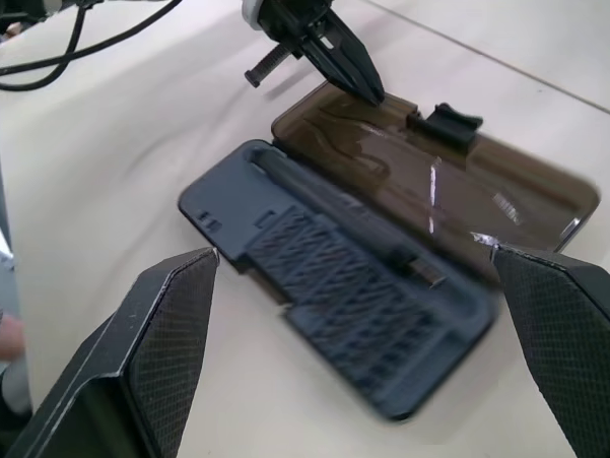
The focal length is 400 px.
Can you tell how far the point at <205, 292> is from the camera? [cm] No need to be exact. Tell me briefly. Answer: The distance from the camera to the point at <205, 292> is 9 cm.
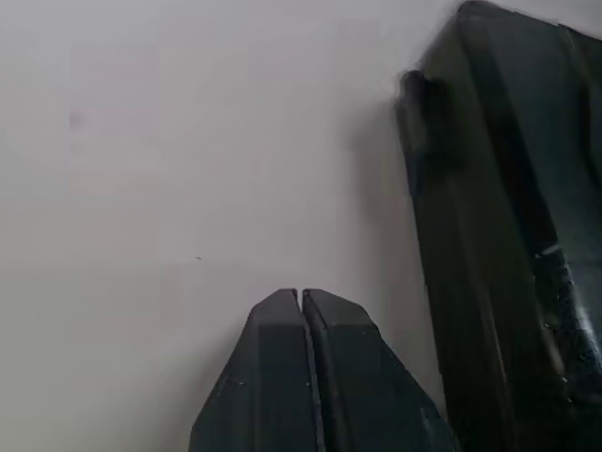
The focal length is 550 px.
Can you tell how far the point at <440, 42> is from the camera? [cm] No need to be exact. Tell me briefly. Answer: The distance from the camera to the point at <440, 42> is 14 cm.
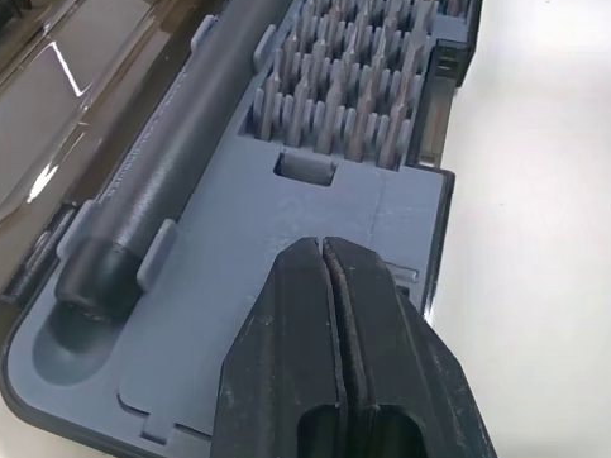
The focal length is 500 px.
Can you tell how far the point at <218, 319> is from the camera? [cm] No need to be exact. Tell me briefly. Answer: The distance from the camera to the point at <218, 319> is 10 cm.
